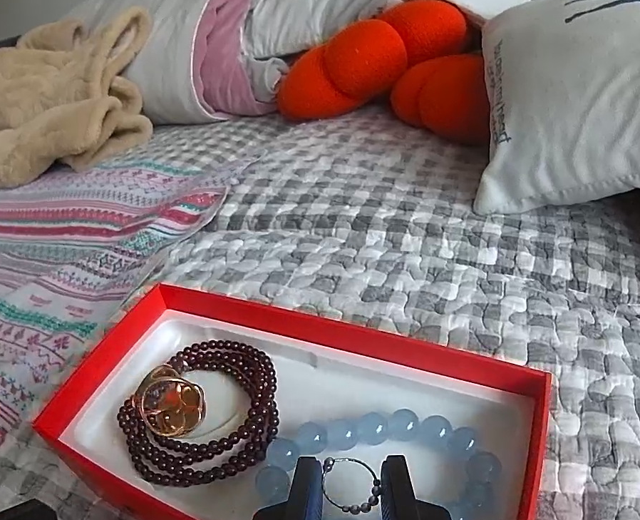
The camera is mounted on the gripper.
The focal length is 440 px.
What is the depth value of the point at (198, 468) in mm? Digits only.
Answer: 141
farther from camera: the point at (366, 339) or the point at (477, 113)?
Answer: point at (477, 113)
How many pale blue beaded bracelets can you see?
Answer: Just one
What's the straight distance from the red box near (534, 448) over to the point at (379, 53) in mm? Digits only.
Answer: 587
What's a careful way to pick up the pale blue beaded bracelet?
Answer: Grip it gently by a bead or two and lift slowly so the string isn't strained.
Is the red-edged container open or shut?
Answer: Open
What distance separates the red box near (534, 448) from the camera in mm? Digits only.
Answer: 117
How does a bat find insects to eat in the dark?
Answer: Many bats make high-pitched calls and listen for the echoes that bounce back from insects.
